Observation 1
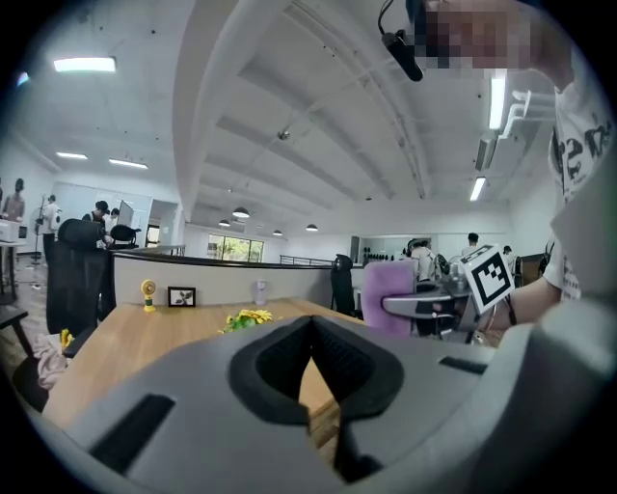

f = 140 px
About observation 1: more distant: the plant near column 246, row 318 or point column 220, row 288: point column 220, row 288
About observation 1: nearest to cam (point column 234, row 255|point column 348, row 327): point column 348, row 327
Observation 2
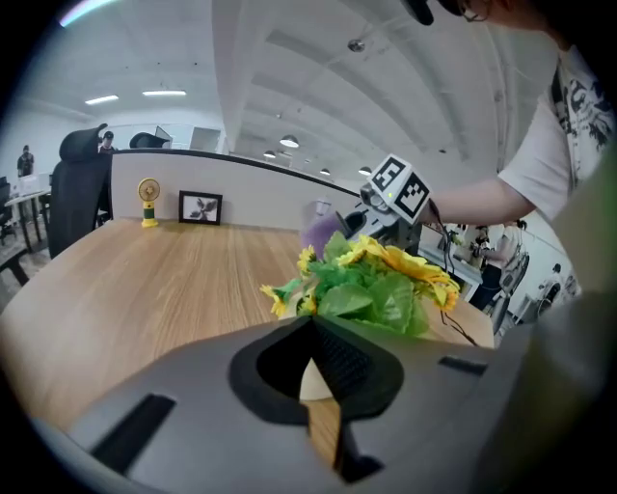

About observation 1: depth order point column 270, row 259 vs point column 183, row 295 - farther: point column 270, row 259
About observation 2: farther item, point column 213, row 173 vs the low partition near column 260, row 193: low partition near column 260, row 193
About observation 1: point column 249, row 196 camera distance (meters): 5.1
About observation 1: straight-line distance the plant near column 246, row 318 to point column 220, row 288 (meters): 0.5
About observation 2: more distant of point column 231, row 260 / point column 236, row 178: point column 236, row 178
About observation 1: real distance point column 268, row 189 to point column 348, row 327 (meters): 5.6
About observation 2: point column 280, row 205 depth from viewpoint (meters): 0.6
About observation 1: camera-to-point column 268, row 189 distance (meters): 5.0
